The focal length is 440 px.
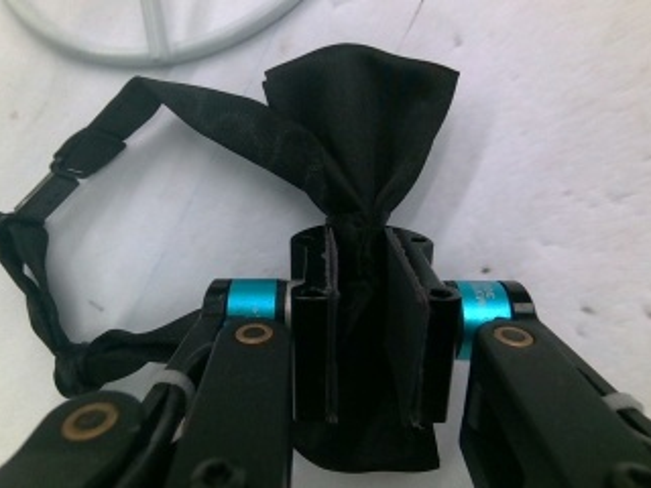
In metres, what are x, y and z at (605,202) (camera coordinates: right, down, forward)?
(0.069, -0.010, 0.110)

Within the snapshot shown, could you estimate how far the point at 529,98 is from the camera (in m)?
0.116

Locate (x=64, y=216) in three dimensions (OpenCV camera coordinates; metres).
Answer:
(-0.080, -0.008, 0.133)

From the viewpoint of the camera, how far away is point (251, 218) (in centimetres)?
12.4

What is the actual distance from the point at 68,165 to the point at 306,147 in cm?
6.6

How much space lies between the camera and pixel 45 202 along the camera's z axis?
0.404 ft

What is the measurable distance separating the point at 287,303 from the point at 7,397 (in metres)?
0.111

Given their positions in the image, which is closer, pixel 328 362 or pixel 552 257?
pixel 328 362

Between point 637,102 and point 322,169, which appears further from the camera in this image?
point 637,102

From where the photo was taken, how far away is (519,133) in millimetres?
115

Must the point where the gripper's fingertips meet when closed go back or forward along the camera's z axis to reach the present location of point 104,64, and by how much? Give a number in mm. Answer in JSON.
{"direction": "forward", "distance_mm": 23}

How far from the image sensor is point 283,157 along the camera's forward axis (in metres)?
0.095

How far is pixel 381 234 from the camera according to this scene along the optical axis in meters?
0.091

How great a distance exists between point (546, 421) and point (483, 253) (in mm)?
65

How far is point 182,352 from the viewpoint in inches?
2.68

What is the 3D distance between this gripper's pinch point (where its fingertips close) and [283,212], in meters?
0.026

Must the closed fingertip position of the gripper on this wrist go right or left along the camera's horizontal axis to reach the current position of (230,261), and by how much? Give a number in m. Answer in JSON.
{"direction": "left", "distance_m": 0.034}

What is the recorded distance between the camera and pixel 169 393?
60 mm

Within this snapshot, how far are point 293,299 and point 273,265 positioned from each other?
0.049 m

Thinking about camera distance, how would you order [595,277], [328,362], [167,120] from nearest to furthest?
1. [328,362]
2. [595,277]
3. [167,120]

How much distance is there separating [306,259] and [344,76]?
1.51 inches

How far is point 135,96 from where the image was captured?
101 mm

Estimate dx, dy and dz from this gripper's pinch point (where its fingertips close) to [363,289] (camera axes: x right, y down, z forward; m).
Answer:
(0.000, 0.002, -0.027)

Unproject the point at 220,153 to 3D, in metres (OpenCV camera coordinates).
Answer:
(-0.031, -0.026, 0.128)

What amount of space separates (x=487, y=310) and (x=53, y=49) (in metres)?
0.153

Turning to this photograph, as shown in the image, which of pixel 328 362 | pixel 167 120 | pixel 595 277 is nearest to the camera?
pixel 328 362

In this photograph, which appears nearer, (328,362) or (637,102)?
(328,362)
